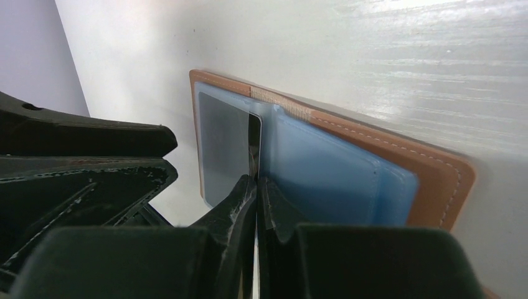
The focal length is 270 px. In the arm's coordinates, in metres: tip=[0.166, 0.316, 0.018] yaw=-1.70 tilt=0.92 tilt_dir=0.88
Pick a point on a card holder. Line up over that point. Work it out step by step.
Card holder: at (348, 188)
Spot straight below the gripper: (258, 181)
Offset right in the image ≈ 0.051 m
Offset up in the image ≈ 0.019 m (measured parallel to the ground, though from here the point appears below the landing spot)
Image right, in the arm's axes = (cos(yaw), sin(yaw)) = (cos(-1.70), sin(-1.70)) = (-0.129, -0.992)
Image up, in the arm's axes = (-sin(yaw), cos(yaw)) = (0.992, -0.129)
Move = offset right * image right + offset up * image up = 0.051 * (-0.129, -0.992) + 0.019 * (0.992, -0.129) = (0.012, -0.053) m
Target = tip + move = (0.166, 0.316) + (0.012, -0.053) = (0.178, 0.263) m
Distance to move = sqrt(0.012^2 + (-0.053)^2) = 0.054 m
Lined up to begin with (within 0.02 m)? 0.054 >= 0.02, so no
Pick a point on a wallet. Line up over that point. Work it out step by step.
Wallet: at (360, 177)
Spot straight below the gripper: (258, 181)
Offset right in the image ≈ 0.055 m
Offset up in the image ≈ 0.025 m
Image right, in the arm's axes = (cos(yaw), sin(yaw)) = (cos(-1.70), sin(-1.70)) = (-0.129, -0.992)
Image up, in the arm's axes = (-sin(yaw), cos(yaw)) = (0.992, -0.129)
Move = offset right * image right + offset up * image up = 0.055 * (-0.129, -0.992) + 0.025 * (0.992, -0.129) = (0.018, -0.058) m
Target = tip + move = (0.166, 0.316) + (0.018, -0.058) = (0.184, 0.258) m
Distance to move = sqrt(0.018^2 + (-0.058)^2) = 0.061 m
Lined up to begin with (within 0.02 m)? 0.061 >= 0.02, so no
